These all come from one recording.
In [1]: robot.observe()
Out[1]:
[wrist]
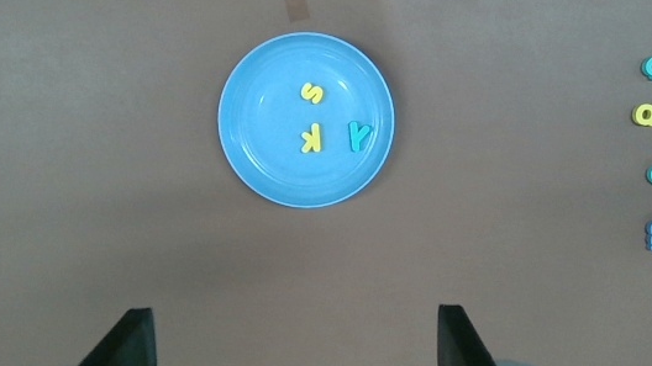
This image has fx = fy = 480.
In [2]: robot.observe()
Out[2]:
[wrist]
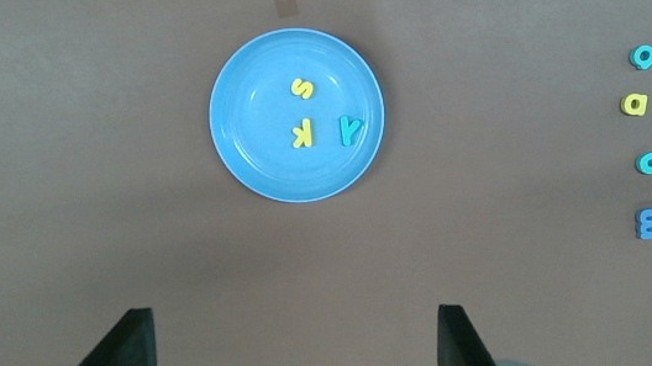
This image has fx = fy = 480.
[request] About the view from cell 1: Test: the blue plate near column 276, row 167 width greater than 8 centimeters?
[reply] yes
